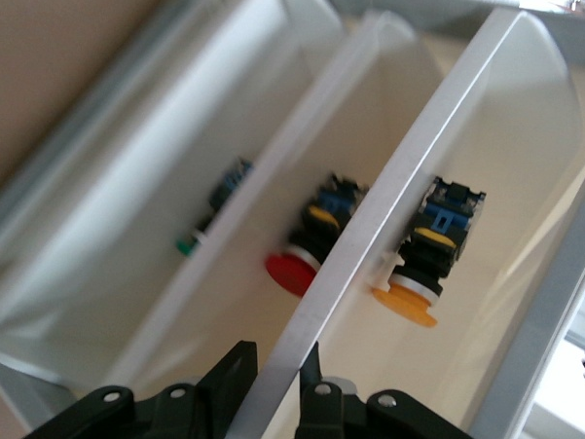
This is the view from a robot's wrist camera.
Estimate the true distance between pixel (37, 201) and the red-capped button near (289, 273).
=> 164 mm.
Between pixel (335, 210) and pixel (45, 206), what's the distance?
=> 177 mm.
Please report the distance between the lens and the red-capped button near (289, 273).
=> 204 mm.
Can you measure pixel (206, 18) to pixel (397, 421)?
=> 265 mm.
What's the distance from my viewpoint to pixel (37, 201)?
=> 233 mm.
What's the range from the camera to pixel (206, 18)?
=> 259 mm.
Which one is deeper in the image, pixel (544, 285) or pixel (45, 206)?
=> Pixel (45, 206).
